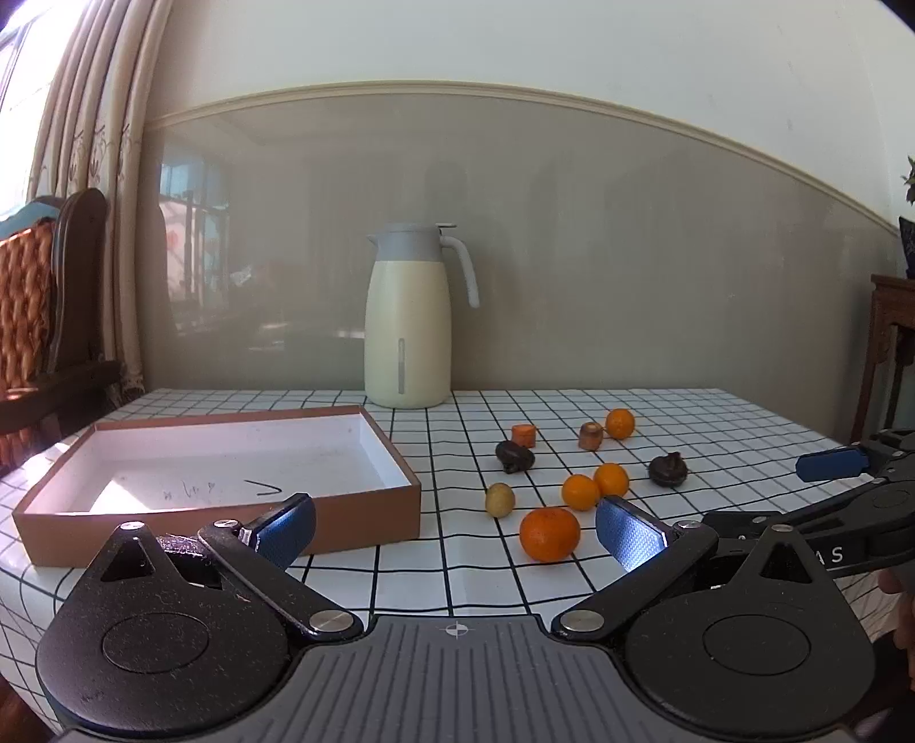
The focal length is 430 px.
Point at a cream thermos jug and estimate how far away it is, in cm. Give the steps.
Position in the image: (408, 308)
Opposite edges: (420, 407), (423, 224)
Span in pixels = sqrt((423 - 420)^2 + (407 - 224)^2) = 183 px
True span: about 26.4 cm
Depth = focal length * true span / span in pixels = 430 * 26.4 / 183 = 62.0 cm
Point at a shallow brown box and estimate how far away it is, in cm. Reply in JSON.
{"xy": [176, 475], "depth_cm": 35.9}
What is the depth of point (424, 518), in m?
0.340
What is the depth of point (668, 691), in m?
0.041
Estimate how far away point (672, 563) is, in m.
0.076
